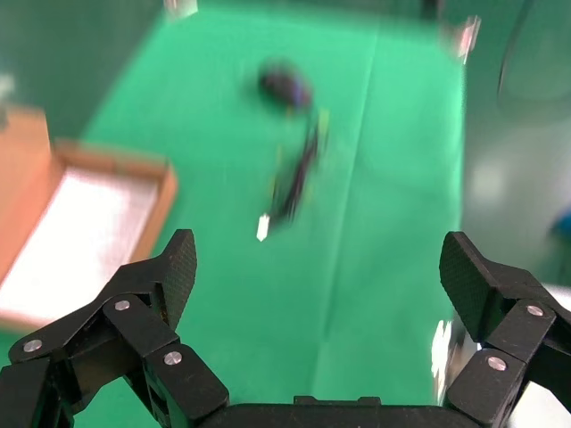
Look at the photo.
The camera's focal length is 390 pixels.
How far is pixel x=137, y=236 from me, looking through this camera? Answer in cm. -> 51.0 cm
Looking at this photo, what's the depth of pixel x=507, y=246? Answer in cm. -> 132.3 cm
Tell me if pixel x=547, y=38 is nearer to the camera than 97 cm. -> no
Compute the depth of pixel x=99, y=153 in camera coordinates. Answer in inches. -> 21.0 in
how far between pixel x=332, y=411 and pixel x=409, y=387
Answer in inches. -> 15.8 in
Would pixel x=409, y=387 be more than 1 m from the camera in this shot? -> no
